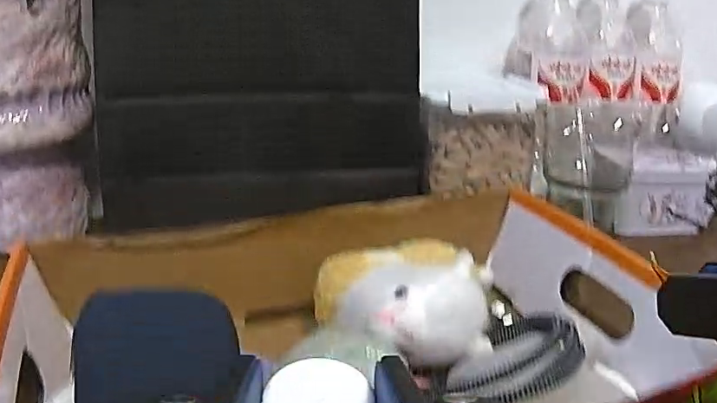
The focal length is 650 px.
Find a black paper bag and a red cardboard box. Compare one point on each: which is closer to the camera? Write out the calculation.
Black paper bag: at (257, 32), depth ≈ 47.7 cm
Red cardboard box: at (708, 396), depth ≈ 23.1 cm
Depths: 23.1 < 47.7
Answer: red cardboard box
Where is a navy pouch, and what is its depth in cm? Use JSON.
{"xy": [153, 353], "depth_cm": 25.8}
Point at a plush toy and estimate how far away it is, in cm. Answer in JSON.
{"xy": [413, 301], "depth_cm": 29.0}
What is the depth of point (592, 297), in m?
0.351
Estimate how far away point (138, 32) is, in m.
0.466
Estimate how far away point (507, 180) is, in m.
0.539
